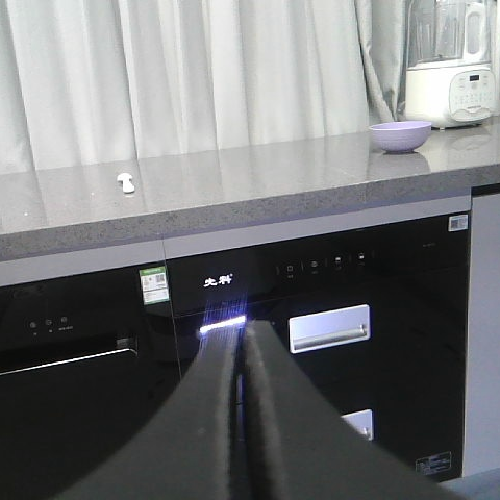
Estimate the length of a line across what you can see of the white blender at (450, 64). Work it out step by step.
True span ≈ 23.9 cm
Endpoints: (407, 64), (491, 64)
Span in the image = 491 − 407 = 84 px
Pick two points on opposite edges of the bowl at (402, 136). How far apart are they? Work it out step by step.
True span ≈ 11.5 cm
Endpoints: (372, 136), (427, 136)
Span in the image = 427 − 372 = 55 px
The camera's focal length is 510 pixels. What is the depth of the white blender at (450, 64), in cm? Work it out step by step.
Depth = focal length × true span / span in the image = 510 × 23.9 / 84 = 145.1 cm
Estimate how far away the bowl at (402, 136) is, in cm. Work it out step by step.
Depth = focal length × true span / span in the image = 510 × 11.5 / 55 = 106.6 cm
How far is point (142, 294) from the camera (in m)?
0.900
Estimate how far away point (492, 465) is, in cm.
119.7
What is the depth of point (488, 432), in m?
1.164
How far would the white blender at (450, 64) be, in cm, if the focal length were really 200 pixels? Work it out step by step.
Depth = focal length × true span / span in the image = 200 × 23.9 / 84 = 56.9 cm
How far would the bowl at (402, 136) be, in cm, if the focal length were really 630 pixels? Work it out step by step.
Depth = focal length × true span / span in the image = 630 × 11.5 / 55 = 131.7 cm
